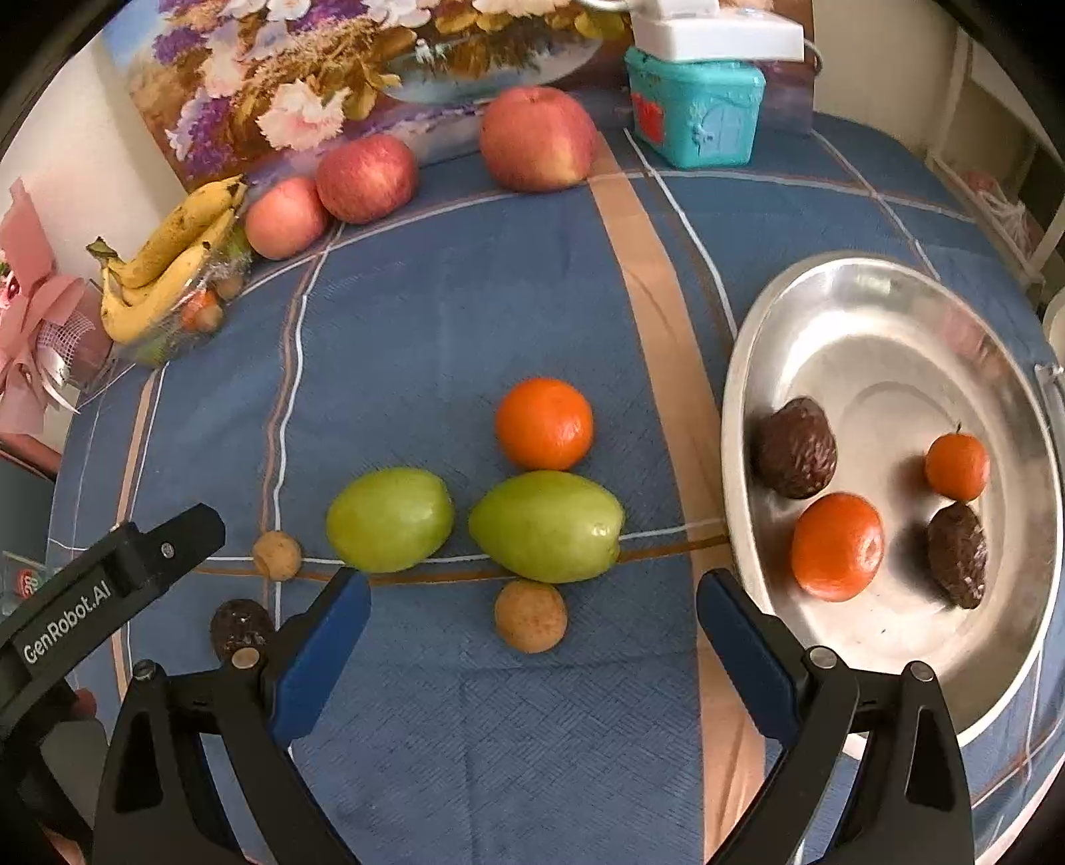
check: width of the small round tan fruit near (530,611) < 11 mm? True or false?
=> false
